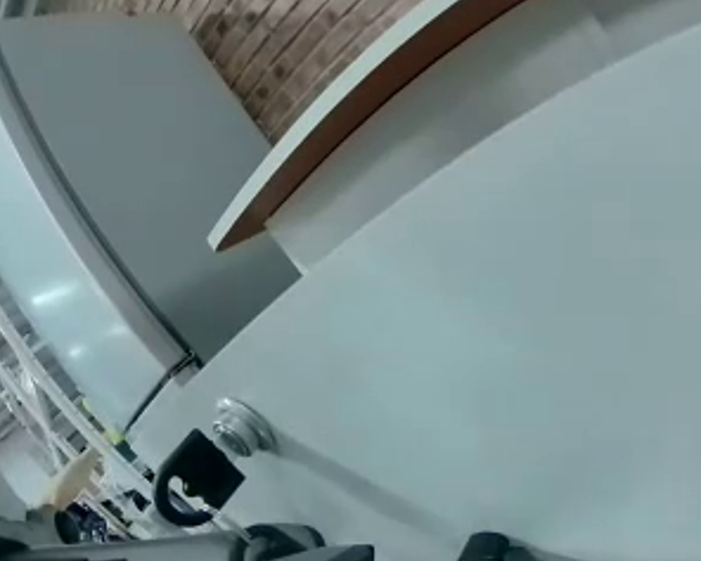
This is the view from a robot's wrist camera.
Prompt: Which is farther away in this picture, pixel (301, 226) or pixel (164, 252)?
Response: pixel (164, 252)

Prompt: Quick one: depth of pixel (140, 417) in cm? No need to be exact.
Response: 65

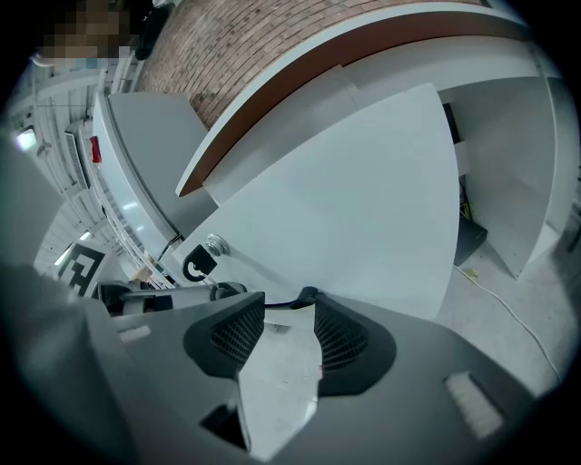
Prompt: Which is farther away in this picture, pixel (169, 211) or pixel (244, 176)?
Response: pixel (169, 211)

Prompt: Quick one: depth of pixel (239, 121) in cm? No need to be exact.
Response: 14

